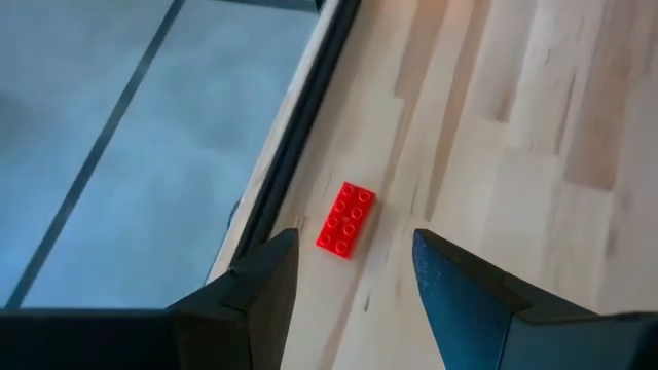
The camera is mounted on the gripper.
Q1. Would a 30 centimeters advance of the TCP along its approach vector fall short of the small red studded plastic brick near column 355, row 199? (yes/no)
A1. no

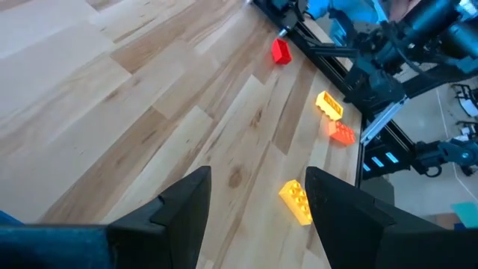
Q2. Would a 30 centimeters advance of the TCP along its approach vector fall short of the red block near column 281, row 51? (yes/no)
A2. yes

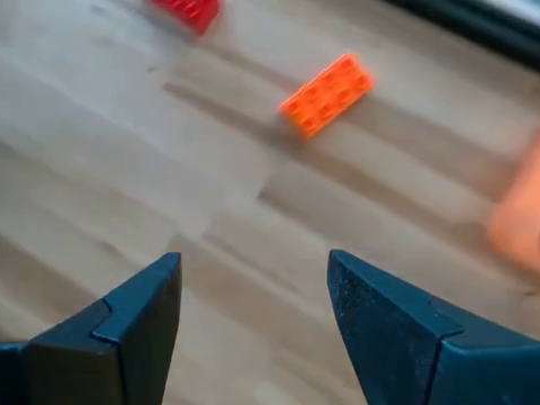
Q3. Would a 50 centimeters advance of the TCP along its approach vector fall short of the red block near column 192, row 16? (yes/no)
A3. no

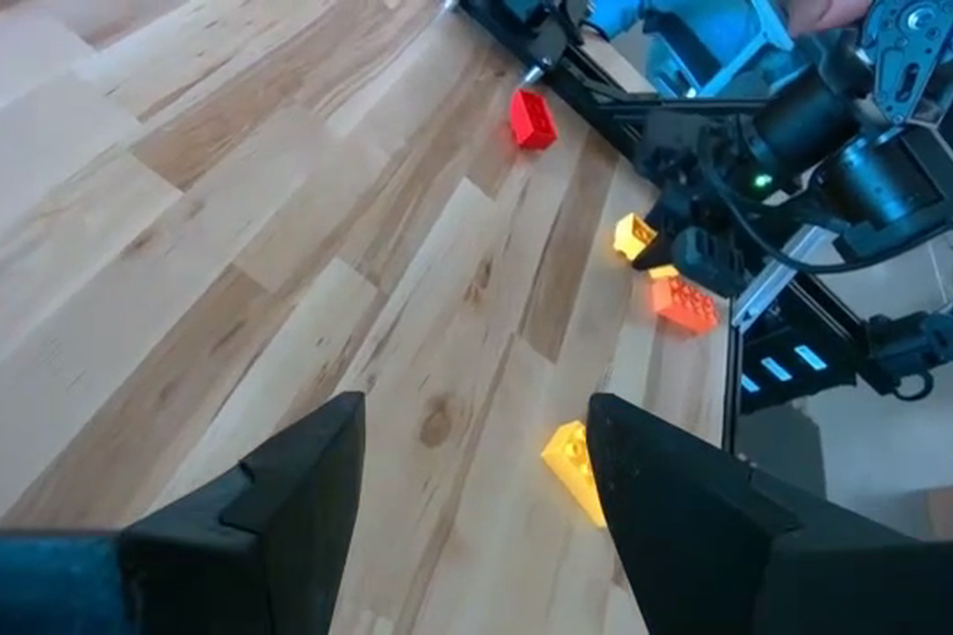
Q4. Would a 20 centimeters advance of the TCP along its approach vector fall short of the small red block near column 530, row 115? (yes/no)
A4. yes

